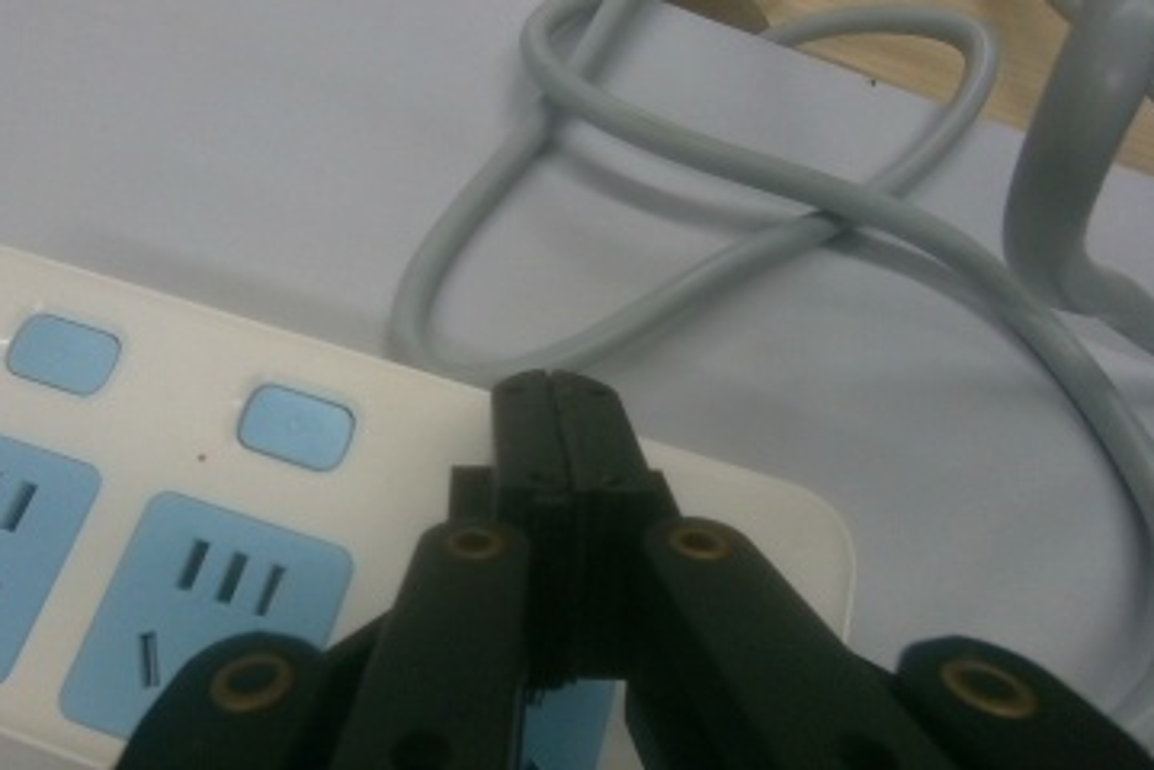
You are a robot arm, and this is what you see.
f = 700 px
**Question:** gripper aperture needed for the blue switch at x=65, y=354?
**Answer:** 11 mm

